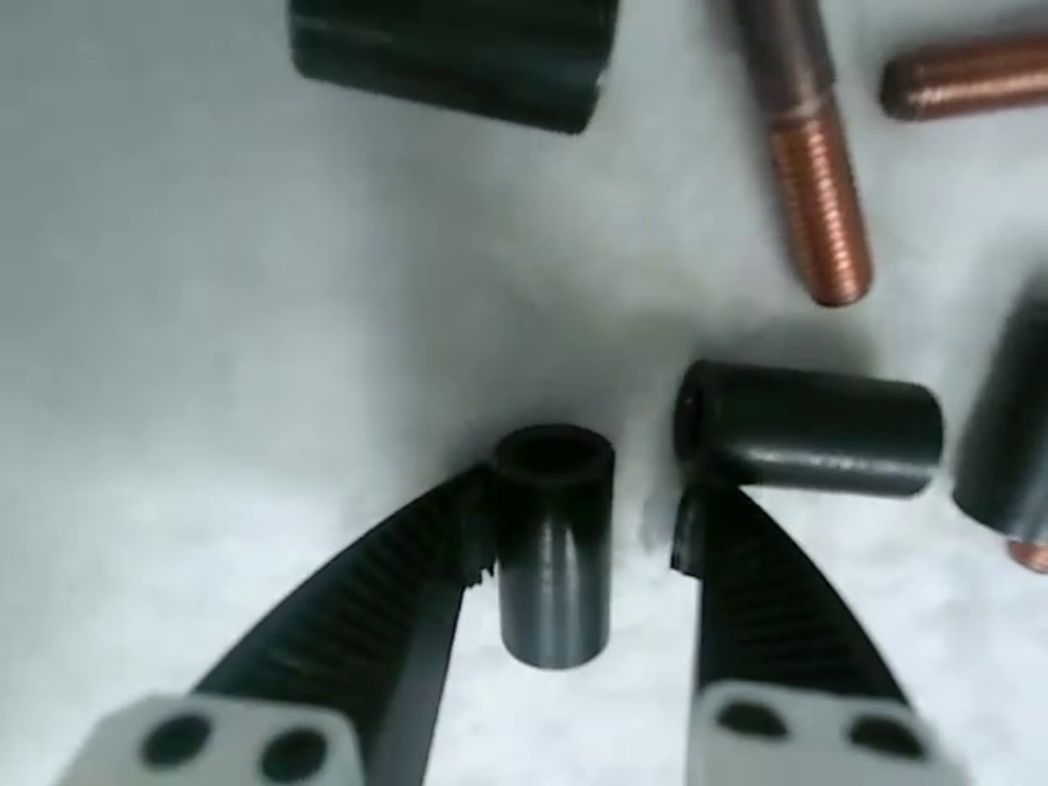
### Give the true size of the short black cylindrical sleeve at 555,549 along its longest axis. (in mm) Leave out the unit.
37

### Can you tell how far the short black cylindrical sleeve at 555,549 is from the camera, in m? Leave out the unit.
0.103

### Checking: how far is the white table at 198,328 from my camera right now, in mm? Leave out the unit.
97

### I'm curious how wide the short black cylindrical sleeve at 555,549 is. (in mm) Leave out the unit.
16

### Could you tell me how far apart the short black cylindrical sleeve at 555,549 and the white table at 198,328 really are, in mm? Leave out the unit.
56

